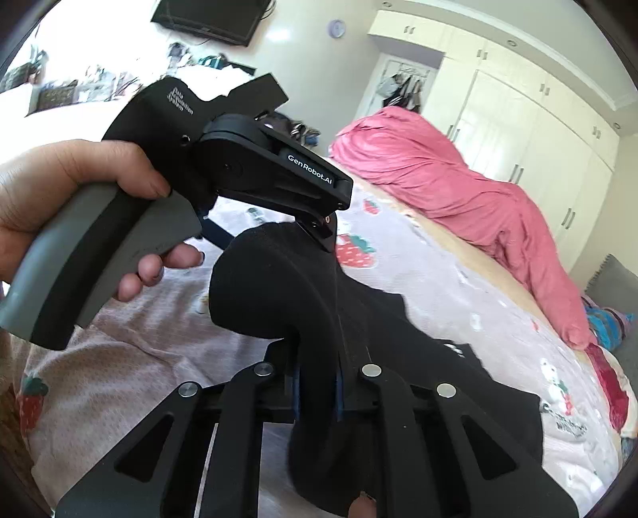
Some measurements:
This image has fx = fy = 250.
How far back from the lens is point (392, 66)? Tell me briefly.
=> Somewhere near 246.1 cm.
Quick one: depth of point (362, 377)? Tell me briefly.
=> Looks like 7.6 cm.
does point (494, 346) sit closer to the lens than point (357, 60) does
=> Yes
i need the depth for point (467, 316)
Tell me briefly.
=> 35.4 cm, roughly.
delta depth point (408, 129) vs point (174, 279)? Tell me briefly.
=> Around 89.6 cm deeper.
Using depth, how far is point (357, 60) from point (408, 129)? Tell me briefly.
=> I'd say 210.5 cm.
